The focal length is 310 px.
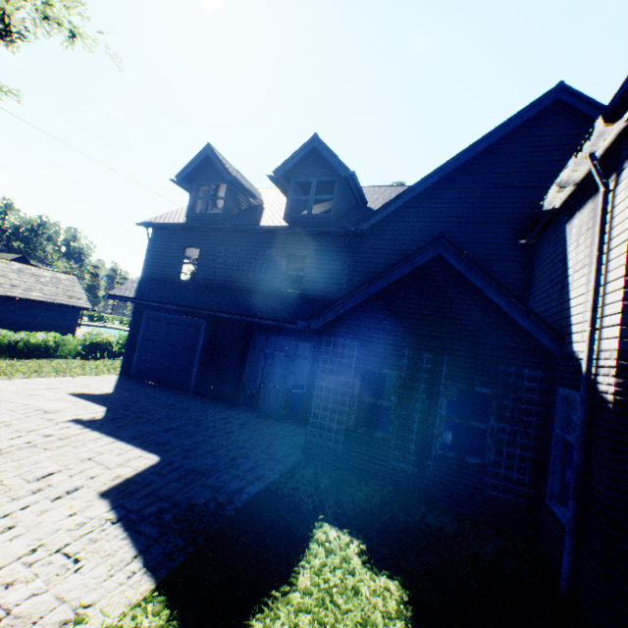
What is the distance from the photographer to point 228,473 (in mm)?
6387

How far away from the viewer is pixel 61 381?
11.2m

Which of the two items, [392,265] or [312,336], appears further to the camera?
[312,336]

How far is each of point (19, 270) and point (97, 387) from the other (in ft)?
54.8

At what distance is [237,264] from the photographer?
41.3ft

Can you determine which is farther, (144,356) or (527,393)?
(144,356)

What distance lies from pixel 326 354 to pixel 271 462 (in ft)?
9.39

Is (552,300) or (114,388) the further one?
(114,388)

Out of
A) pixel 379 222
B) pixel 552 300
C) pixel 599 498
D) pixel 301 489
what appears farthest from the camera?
pixel 379 222

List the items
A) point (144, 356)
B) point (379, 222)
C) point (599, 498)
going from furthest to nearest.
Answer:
point (144, 356), point (379, 222), point (599, 498)

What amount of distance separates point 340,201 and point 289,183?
221 cm

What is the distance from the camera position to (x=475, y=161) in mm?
9914

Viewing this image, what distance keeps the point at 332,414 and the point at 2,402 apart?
8627 mm

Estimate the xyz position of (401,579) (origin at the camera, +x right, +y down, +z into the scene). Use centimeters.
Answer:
(115, 348, 412)

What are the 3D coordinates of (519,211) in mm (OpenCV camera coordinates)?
(6071, -3028, 9273)

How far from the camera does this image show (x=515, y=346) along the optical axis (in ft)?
22.0

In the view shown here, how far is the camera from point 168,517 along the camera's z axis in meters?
4.88

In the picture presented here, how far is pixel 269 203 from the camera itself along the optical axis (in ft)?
50.3

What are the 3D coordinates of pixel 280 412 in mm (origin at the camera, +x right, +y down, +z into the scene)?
(-1207, 3516, 11195)

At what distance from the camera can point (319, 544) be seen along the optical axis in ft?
14.8

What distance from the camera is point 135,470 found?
6008mm

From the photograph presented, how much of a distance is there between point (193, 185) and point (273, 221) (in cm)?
477

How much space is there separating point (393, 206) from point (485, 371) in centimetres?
594
